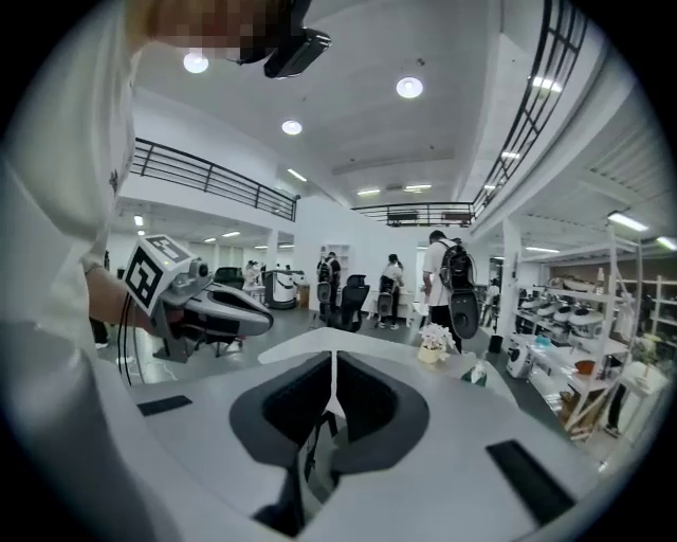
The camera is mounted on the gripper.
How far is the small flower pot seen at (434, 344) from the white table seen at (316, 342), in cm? Roughly 68.1 centimeters.
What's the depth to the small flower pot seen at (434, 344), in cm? 69.4 centimeters, roughly.
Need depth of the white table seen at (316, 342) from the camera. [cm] 97.0 centimeters from the camera.
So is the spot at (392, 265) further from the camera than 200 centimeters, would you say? yes
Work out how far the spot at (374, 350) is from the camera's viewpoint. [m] Looks like 0.901 meters.
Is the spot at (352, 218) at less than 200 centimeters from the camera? no
